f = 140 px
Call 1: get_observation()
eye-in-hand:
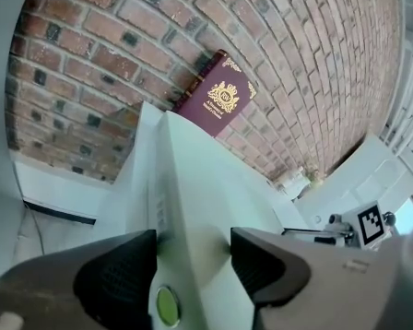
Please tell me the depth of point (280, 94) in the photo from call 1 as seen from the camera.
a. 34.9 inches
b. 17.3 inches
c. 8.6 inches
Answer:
b. 17.3 inches
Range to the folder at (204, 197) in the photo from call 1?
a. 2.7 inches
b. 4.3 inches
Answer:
b. 4.3 inches
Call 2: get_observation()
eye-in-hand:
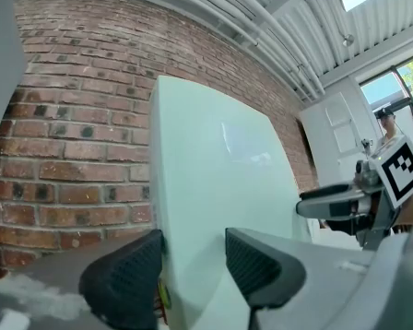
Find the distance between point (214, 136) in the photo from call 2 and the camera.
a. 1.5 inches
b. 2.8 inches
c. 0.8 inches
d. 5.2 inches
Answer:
d. 5.2 inches
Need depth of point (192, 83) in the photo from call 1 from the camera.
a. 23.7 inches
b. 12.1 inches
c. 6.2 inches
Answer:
b. 12.1 inches
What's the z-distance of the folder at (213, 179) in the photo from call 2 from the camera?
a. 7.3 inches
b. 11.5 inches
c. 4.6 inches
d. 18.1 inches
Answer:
c. 4.6 inches
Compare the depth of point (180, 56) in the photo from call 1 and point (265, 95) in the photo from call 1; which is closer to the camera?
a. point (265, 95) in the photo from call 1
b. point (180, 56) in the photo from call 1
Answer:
b. point (180, 56) in the photo from call 1
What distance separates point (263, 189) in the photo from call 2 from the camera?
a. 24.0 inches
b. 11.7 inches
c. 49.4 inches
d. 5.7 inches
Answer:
d. 5.7 inches
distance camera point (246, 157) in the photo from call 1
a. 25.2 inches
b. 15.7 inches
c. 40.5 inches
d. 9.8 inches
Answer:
a. 25.2 inches
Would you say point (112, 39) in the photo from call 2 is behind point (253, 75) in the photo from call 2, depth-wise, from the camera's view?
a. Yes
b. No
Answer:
b. No
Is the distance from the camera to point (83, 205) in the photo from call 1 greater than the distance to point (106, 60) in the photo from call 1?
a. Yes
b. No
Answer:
a. Yes
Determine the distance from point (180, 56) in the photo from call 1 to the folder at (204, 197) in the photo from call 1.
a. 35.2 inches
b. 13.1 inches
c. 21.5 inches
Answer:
b. 13.1 inches
